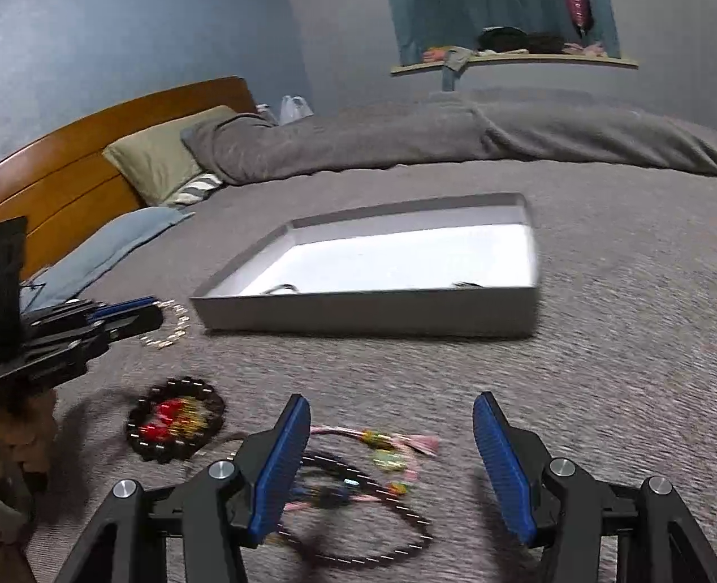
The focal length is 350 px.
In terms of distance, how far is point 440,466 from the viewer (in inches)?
5.34

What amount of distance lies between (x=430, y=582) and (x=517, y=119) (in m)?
0.752

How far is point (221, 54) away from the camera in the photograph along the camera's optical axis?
1.590 metres

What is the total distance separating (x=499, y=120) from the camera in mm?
620

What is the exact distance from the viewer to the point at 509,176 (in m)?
0.517

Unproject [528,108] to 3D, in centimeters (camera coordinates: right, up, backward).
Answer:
(34.9, 39.7, -60.5)

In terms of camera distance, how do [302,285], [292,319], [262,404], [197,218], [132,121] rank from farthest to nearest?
[132,121], [197,218], [302,285], [292,319], [262,404]

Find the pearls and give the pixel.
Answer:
(168,330)

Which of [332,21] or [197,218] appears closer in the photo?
[197,218]

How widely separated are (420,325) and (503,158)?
0.567 metres

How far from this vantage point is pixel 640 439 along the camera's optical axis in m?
0.107

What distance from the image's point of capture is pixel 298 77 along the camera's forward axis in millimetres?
2170

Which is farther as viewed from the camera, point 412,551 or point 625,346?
point 625,346

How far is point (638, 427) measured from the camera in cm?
11.3

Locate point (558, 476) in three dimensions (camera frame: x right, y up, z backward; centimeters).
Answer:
(4.6, -4.3, -6.3)

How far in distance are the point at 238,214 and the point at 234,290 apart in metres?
0.444

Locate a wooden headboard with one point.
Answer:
(54, 171)

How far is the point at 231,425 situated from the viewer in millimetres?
193

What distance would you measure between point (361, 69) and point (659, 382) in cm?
254.9
